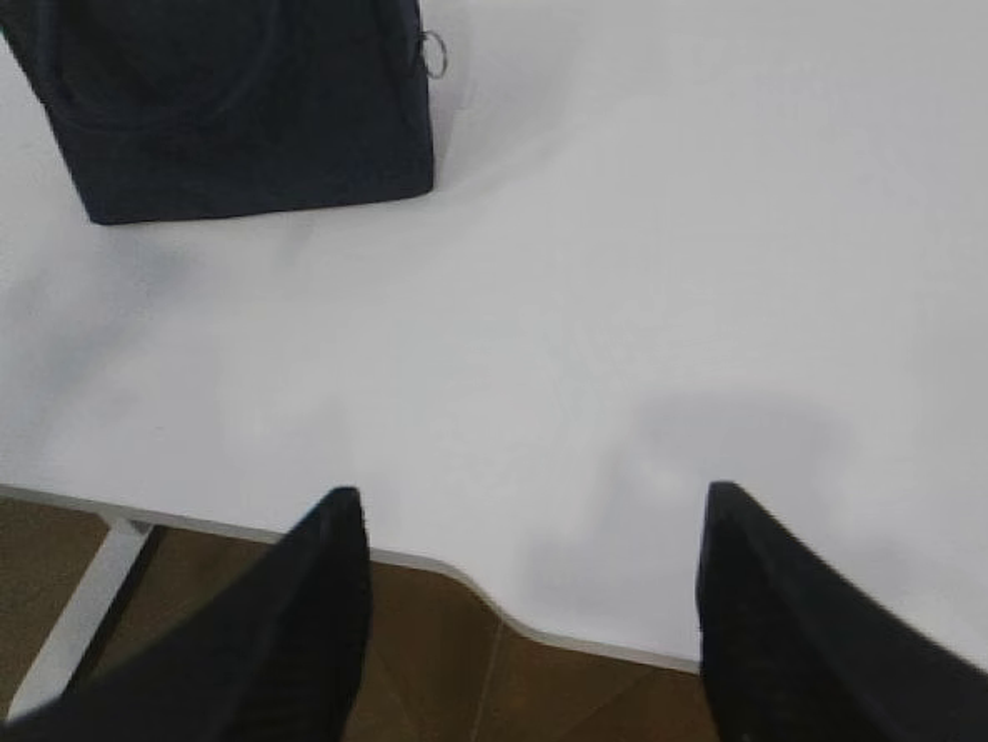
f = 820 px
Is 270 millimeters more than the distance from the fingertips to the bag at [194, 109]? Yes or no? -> No.
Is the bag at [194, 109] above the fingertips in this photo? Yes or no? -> Yes.
